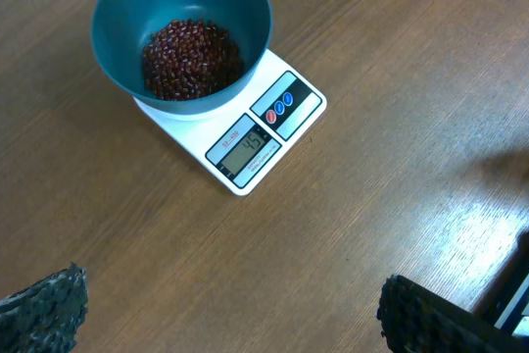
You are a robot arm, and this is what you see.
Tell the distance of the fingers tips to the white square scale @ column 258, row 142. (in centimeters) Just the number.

26.6

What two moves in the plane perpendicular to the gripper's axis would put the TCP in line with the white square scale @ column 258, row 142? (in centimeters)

right: 2.2, down: 4.8

